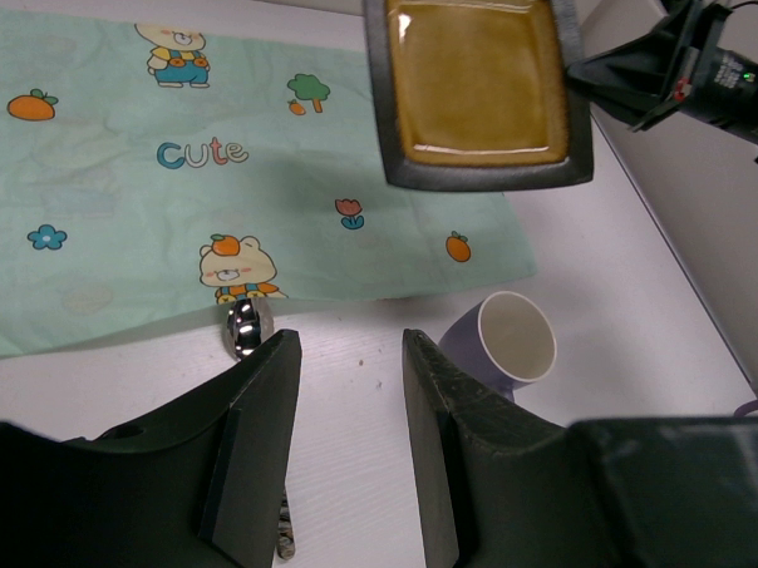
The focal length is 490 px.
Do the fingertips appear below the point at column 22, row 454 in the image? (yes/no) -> no
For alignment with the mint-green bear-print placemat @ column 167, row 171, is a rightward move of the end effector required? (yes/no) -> no
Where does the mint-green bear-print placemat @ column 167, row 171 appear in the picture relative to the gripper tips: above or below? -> above
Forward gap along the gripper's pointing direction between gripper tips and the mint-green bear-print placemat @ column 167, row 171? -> approximately 29.7 centimetres
